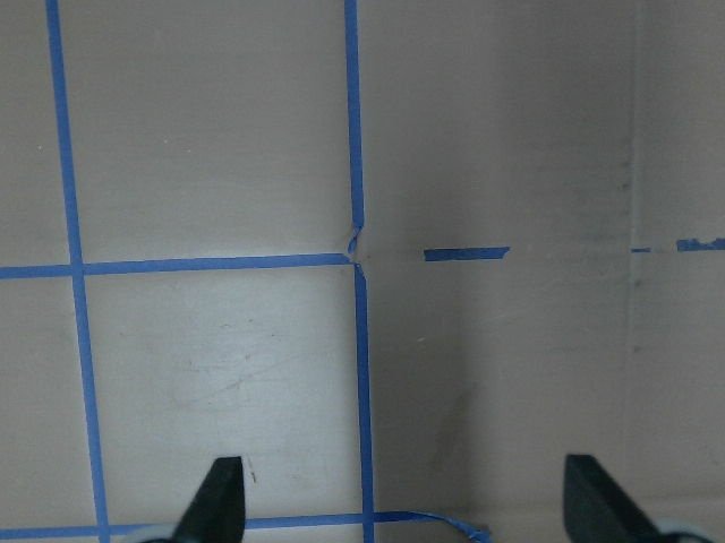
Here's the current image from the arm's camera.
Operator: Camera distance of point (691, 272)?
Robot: about 46.5 centimetres
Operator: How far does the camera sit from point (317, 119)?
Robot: about 44.0 centimetres
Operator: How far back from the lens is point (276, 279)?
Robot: about 45.5 centimetres
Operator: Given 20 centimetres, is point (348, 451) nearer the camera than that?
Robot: no
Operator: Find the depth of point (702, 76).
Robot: about 44.5 centimetres
